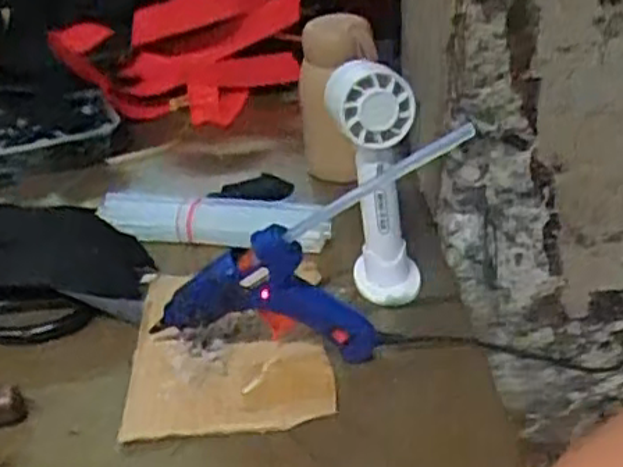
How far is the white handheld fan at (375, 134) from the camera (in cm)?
54.8
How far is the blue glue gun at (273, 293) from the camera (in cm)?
49.0
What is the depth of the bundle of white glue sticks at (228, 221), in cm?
63.6
